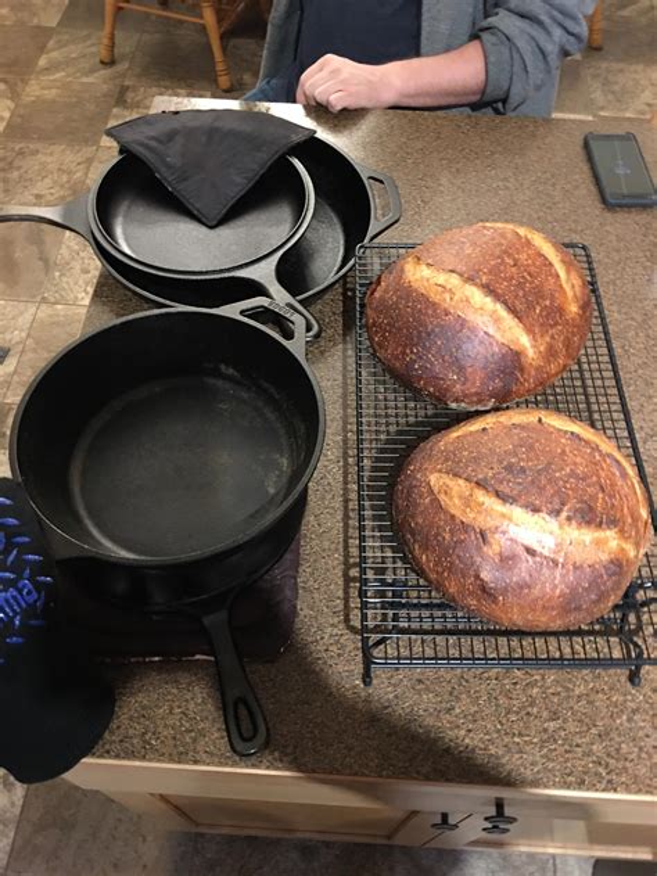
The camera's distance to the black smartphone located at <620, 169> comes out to 133.5 cm.
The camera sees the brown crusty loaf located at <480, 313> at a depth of 103.7 cm.
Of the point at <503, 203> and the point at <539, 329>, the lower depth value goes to the point at <539, 329>.
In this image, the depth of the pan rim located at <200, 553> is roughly 83.8 cm.
